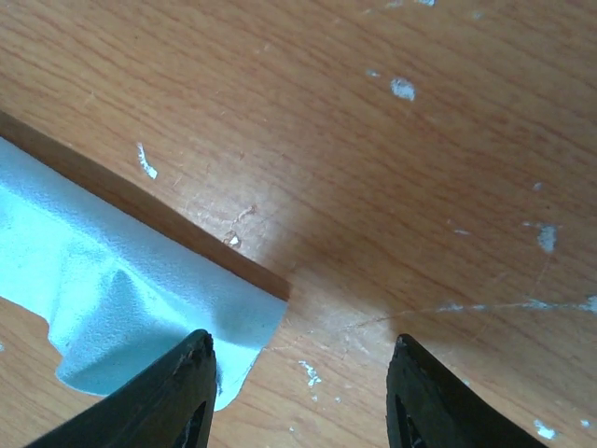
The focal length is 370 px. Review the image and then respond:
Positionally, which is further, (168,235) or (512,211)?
(168,235)

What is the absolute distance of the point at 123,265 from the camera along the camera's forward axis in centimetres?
10.8

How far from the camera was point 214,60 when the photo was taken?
92mm

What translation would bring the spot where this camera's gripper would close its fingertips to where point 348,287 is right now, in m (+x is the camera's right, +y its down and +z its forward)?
(0.012, -0.014, 0.006)

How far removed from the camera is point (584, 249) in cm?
8.3

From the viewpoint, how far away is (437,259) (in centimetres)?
9.3

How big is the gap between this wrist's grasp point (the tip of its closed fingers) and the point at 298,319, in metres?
0.01

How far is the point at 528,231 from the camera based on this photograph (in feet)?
0.28

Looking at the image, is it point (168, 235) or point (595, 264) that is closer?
point (595, 264)

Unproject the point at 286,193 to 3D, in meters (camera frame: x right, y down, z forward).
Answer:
(-0.003, -0.008, 0.098)

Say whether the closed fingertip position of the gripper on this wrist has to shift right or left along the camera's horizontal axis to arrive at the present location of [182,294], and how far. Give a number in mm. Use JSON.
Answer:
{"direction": "left", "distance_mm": 35}

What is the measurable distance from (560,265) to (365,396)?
65 millimetres

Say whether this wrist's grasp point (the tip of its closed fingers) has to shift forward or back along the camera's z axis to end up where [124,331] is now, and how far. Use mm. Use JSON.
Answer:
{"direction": "forward", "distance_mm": 20}

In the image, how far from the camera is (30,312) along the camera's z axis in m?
0.14

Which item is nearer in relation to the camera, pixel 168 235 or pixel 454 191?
pixel 454 191

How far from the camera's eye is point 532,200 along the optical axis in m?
0.08

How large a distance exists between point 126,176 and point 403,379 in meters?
0.09

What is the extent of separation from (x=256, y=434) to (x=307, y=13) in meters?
0.13

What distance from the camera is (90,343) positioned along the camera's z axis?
0.12m

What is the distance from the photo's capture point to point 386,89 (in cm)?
8.4

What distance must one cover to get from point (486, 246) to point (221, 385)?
90 mm

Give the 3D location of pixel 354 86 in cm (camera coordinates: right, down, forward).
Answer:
(1.3, -3.2, 8.6)

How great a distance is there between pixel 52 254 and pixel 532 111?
0.15 meters

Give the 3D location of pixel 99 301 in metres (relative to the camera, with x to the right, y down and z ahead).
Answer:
(-0.065, 0.026, 0.118)
